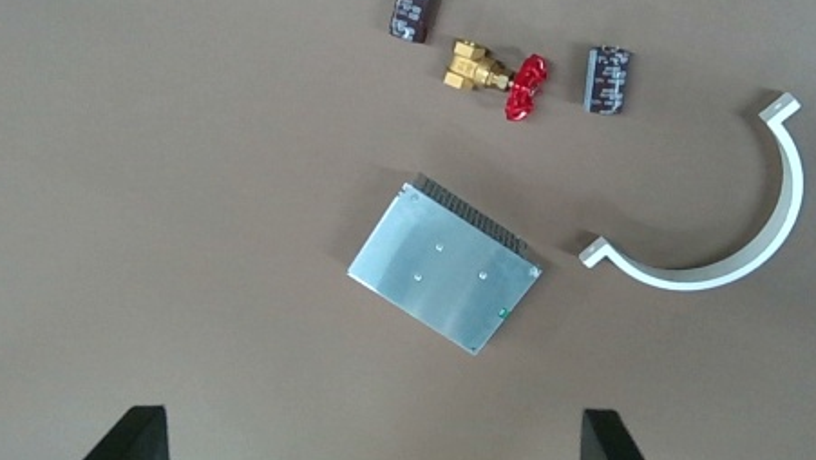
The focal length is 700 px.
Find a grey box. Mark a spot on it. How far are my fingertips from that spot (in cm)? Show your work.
Where the fingertips would meet: pixel (374, 447), depth ~ 16.4 cm
Grey box: pixel (438, 259), depth ~ 57.2 cm
Forward = object depth - fingertip depth = 57.2 - 16.4 = 40.8 cm
Right of the fingertips ~ 2.7 cm
Down from the fingertips ~ 0.1 cm
Distance = sqrt(forward**2 + right**2 + down**2) = sqrt(40.8**2 + 2.7**2 + 0.1**2) = 40.9 cm
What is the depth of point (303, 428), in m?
0.693
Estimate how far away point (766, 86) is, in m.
0.526
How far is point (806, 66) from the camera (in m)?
0.517
